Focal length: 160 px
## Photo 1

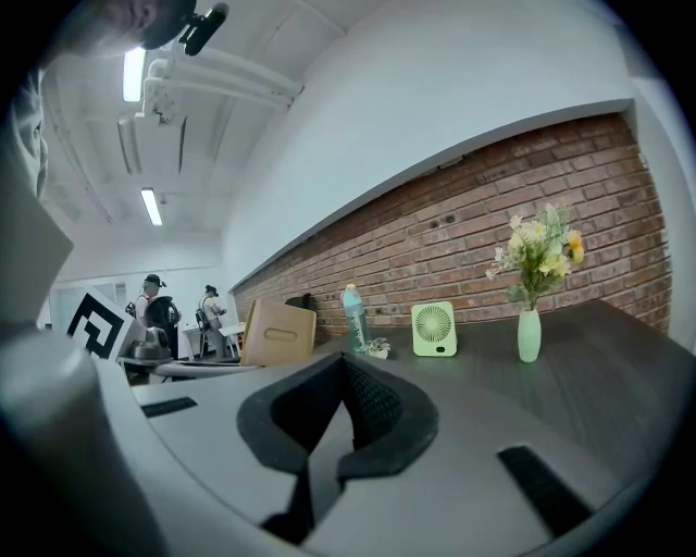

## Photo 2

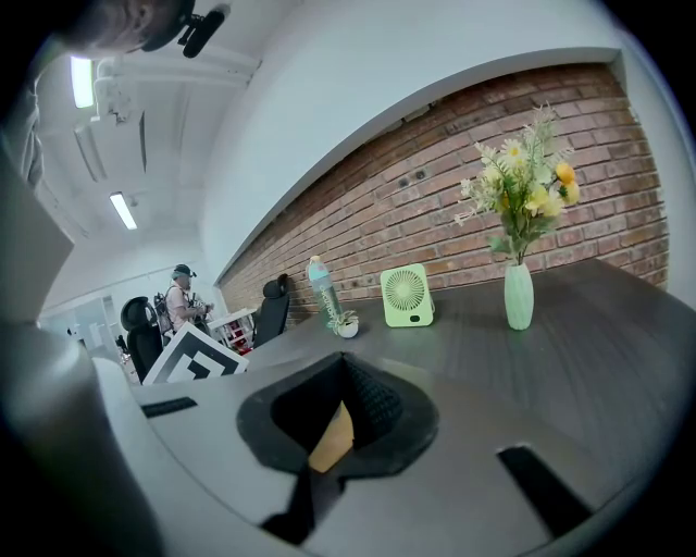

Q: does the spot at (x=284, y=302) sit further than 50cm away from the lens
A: yes
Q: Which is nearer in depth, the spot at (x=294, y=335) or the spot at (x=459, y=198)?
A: the spot at (x=459, y=198)
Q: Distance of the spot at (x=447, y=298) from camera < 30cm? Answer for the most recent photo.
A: no
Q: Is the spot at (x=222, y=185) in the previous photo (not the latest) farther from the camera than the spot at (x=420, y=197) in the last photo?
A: yes
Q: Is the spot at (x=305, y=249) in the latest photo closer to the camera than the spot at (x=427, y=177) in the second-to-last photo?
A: no
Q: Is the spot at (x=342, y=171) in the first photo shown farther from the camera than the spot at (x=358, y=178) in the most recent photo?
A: yes
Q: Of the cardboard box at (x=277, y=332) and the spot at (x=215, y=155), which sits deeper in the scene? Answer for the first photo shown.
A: the spot at (x=215, y=155)
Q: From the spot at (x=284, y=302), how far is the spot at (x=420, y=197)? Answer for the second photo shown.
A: ~96.7cm
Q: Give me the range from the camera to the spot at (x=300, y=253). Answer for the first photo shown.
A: ~138.4cm
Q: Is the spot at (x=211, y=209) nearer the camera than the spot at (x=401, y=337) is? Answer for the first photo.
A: no
